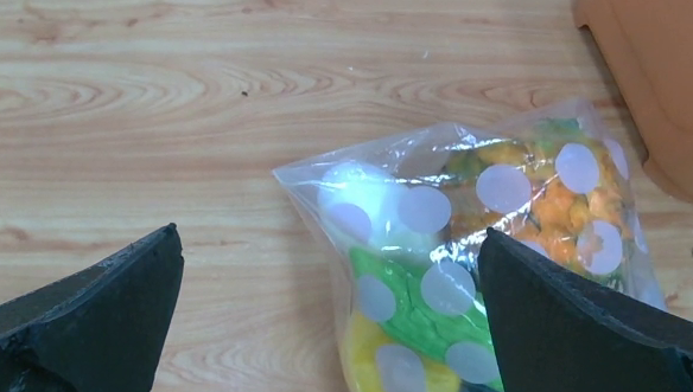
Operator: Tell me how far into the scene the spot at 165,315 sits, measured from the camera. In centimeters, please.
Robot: 13.4cm
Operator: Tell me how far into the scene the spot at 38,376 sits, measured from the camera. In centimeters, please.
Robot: 7.6cm
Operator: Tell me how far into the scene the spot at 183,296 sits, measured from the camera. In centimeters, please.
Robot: 36.5cm
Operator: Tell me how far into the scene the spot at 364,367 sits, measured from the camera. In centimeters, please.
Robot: 28.3cm
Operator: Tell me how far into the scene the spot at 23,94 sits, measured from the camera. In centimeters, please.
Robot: 39.6cm
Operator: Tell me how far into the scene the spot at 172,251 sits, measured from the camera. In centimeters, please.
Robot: 13.8cm
